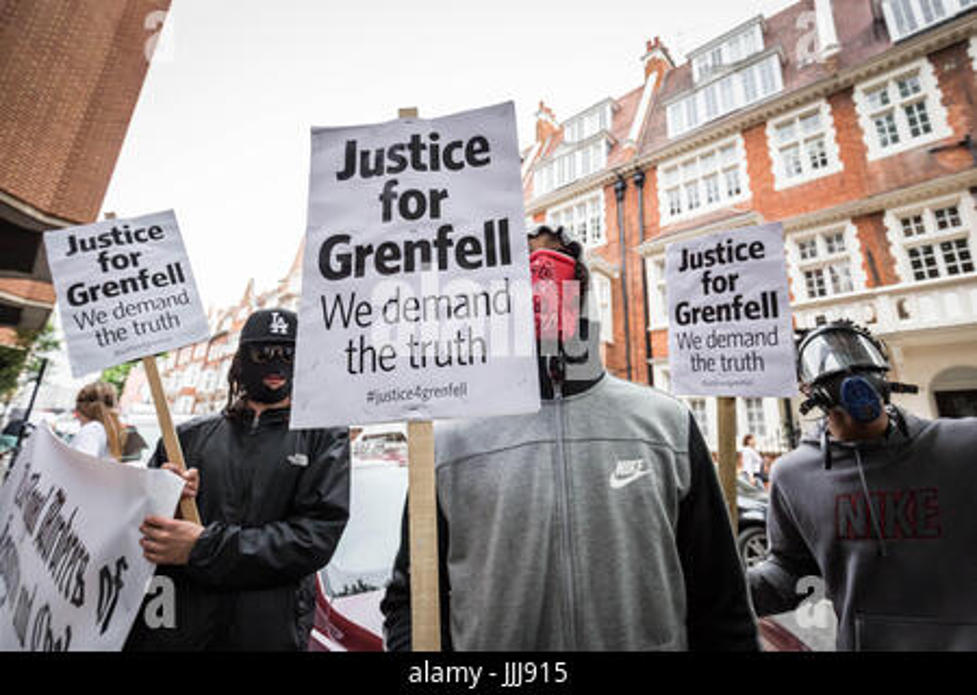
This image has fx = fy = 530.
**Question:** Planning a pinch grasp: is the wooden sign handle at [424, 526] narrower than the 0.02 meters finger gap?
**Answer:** no

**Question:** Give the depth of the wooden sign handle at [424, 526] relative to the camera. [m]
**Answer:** 0.88 meters

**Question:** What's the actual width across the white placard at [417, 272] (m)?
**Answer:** 0.42 meters

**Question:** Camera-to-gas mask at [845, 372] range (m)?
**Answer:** 1.33 meters

